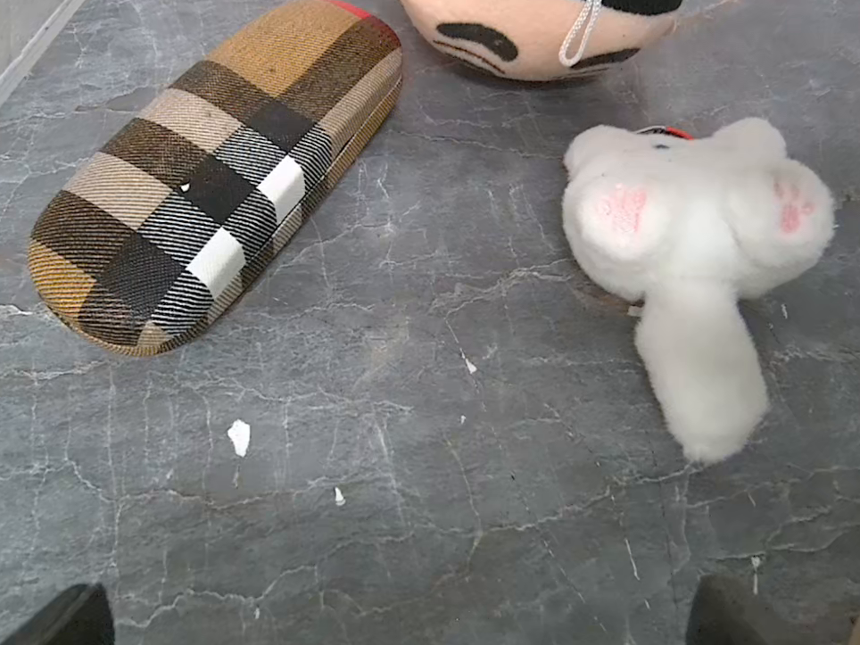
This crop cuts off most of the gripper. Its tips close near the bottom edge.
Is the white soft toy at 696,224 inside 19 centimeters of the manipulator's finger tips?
yes
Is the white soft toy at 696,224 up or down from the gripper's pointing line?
up
